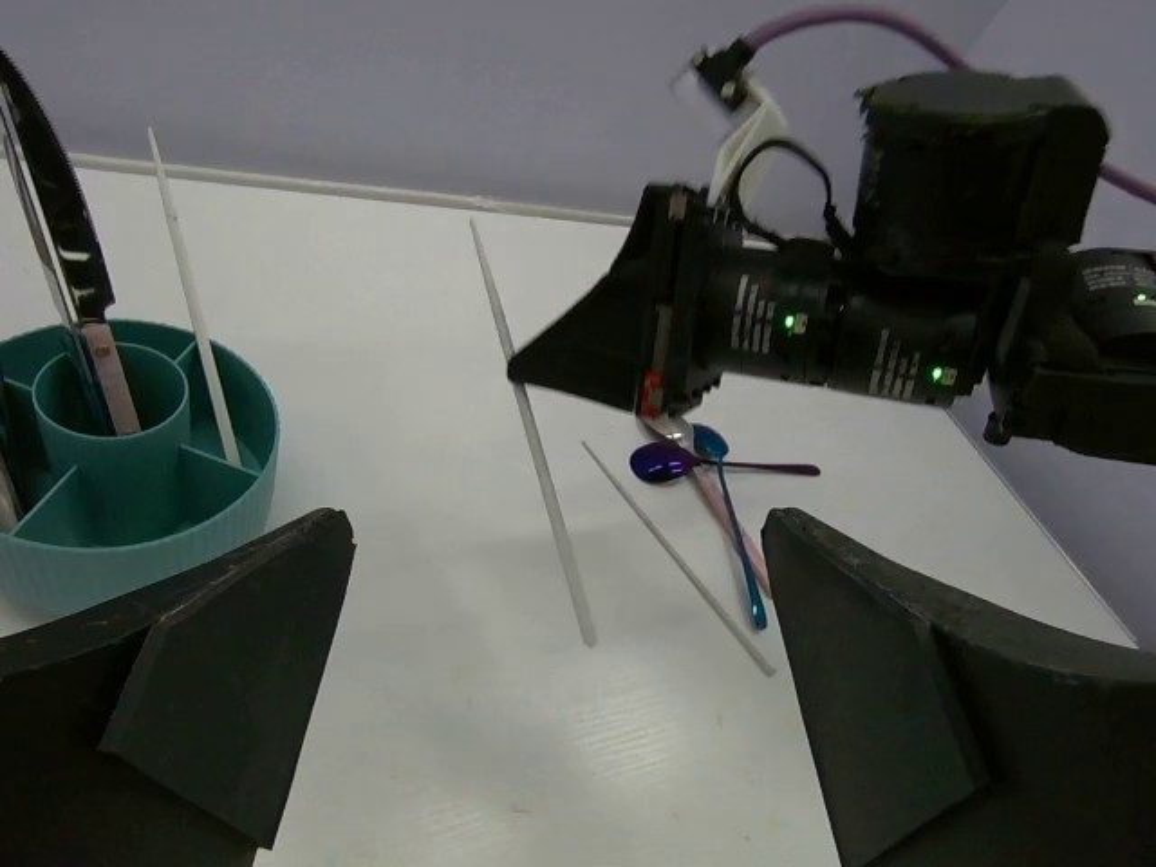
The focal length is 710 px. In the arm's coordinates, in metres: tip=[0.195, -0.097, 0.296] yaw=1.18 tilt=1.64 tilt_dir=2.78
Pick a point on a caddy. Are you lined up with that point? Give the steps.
Caddy: at (163, 506)
Spot straight below the gripper: (366, 854)
Error right in the image ≈ -0.140 m
Error up in the image ≈ 0.134 m
Image right, in the arm's axes = (cos(yaw), sin(yaw)) = (cos(1.18), sin(1.18)) = (0.381, 0.925)
Image up, in the arm's axes = (-sin(yaw), cos(yaw)) = (-0.925, 0.381)
Move = error right * image right + error up * image up = -0.140 * (0.381, 0.925) + 0.134 * (-0.925, 0.381) = (-0.177, -0.078) m
Goal = tip + move = (0.195, -0.097) + (-0.177, -0.078) = (0.018, -0.175) m
Length of the move = sqrt((-0.177)^2 + (-0.078)^2) = 0.193 m
Lined up (within 0.02 m)? 0.193 >= 0.02, so no
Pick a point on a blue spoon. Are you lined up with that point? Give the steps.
Blue spoon: at (737, 542)
Spot straight below the gripper: (366, 854)
Error right in the image ≈ 0.246 m
Error up in the image ≈ 0.243 m
Image right, in the arm's axes = (cos(yaw), sin(yaw)) = (cos(1.18), sin(1.18)) = (0.381, 0.925)
Image up, in the arm's axes = (-sin(yaw), cos(yaw)) = (-0.925, 0.381)
Move = error right * image right + error up * image up = 0.246 * (0.381, 0.925) + 0.243 * (-0.925, 0.381) = (-0.131, 0.320) m
Goal = tip + move = (0.195, -0.097) + (-0.131, 0.320) = (0.064, 0.223) m
Length of the move = sqrt((-0.131)^2 + 0.320^2) = 0.346 m
Lined up (within 0.02 m)? 0.346 >= 0.02, so no
